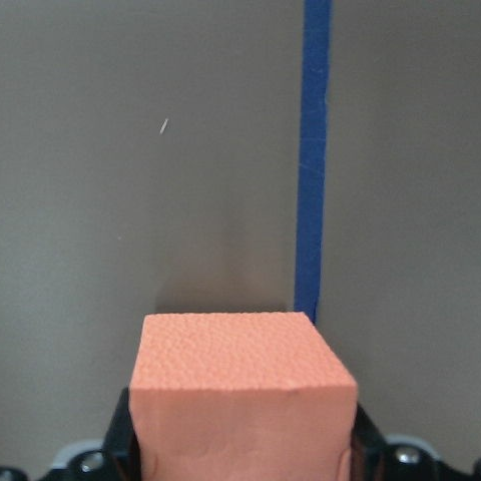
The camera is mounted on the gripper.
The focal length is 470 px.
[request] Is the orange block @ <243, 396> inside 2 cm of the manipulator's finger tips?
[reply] No
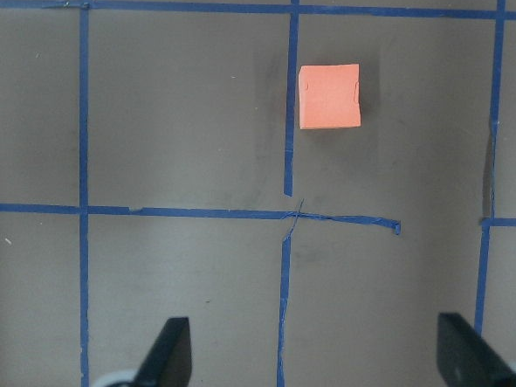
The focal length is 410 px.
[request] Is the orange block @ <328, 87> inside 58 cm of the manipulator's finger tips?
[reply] Yes
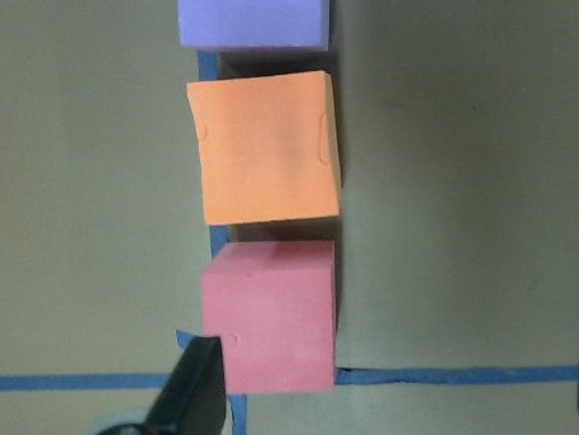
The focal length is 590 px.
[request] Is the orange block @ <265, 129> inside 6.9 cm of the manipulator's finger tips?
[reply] No
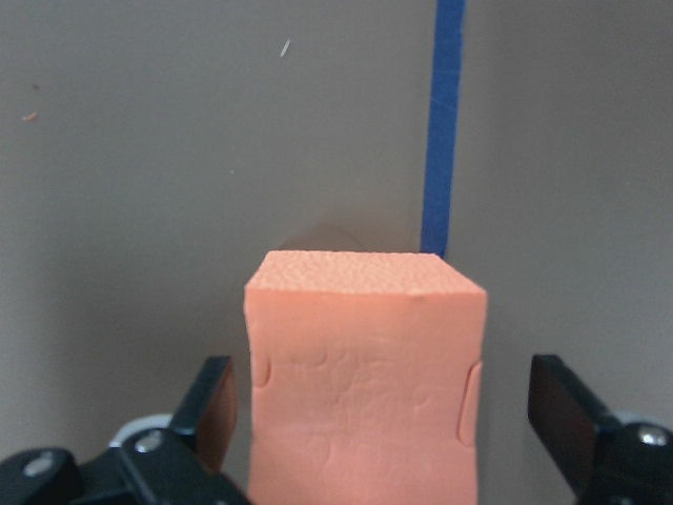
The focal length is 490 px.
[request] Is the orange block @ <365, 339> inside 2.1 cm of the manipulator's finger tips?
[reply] No
